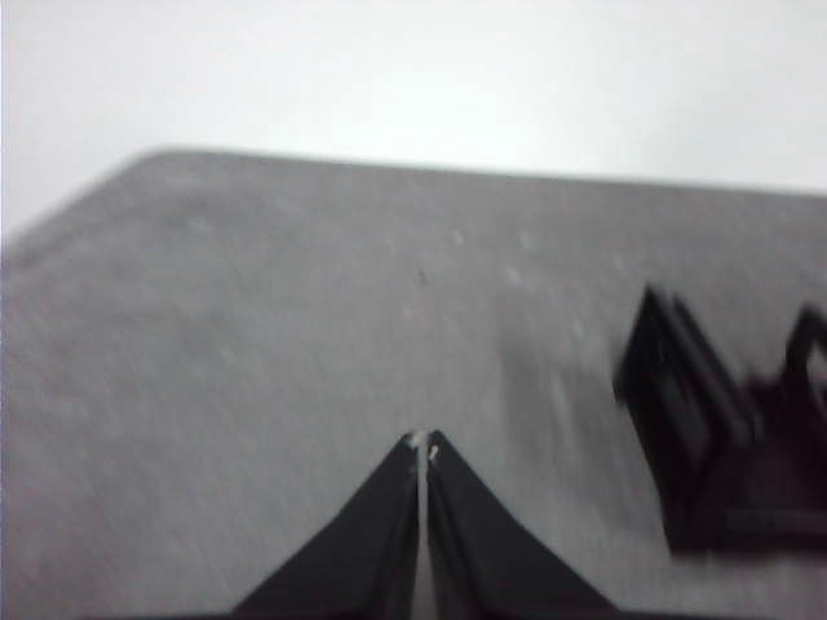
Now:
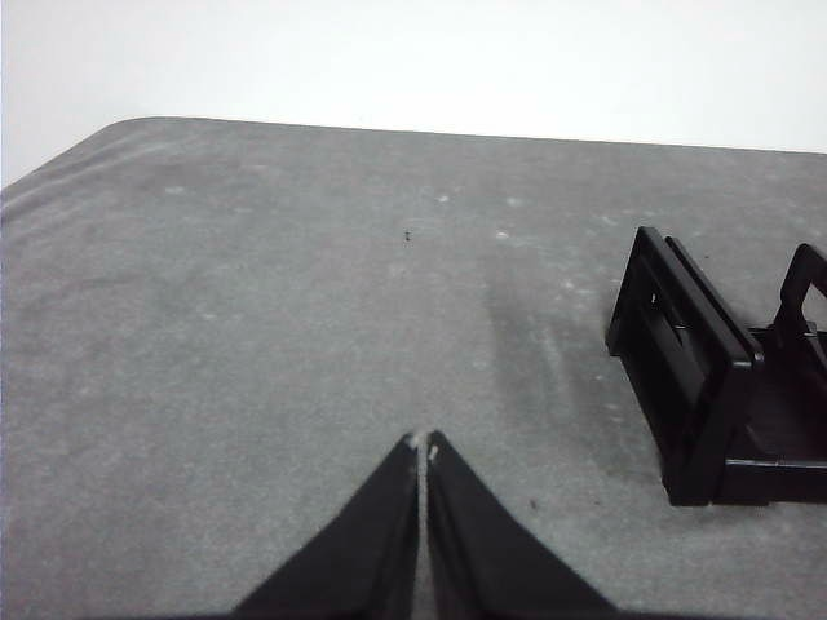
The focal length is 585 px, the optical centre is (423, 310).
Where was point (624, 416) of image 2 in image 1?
[629, 466]
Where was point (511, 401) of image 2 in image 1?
[518, 448]
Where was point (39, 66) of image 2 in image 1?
[72, 101]
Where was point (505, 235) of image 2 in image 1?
[518, 277]
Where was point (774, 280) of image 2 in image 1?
[781, 330]
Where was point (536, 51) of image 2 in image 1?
[551, 93]
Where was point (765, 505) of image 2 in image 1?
[764, 558]
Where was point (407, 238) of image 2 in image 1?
[422, 279]
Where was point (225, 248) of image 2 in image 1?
[246, 286]
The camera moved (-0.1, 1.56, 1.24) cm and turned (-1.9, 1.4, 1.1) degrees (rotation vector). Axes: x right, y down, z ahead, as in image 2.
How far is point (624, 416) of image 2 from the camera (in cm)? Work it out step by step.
In image 1: (629, 466)
Lens distortion: small
Corrected for the turn = (629, 466) rotated by (1.9, -1.4, -1.1) degrees = (614, 440)
Shift in y = 440 - 416 = 24 px
Pixels from centre = 440 - 310 = 130 px
Depth = (focal length × move down - pixels from centre × move ahead) / shift = (585 × 1.56 - 130 × 1.24) / 24 = (912.6 - 161.2) / 24 = 751.4 / 24 = 31.3 cm
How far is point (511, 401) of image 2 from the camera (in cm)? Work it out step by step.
In image 1: (518, 448)
Lens distortion: small
Corrected for the turn = (518, 448) rotated by (1.9, -1.4, -1.1) degrees = (505, 426)
Shift in y = 426 - 401 = 25 px
Pixels from centre = 426 - 310 = 116 px
Depth = (focal length × move down - pixels from centre × move ahead) / shift = (585 × 1.56 - 116 × 1.24) / 25 = (912.6 - 143.84) / 25 = 768.76 / 25 = 30.8 cm
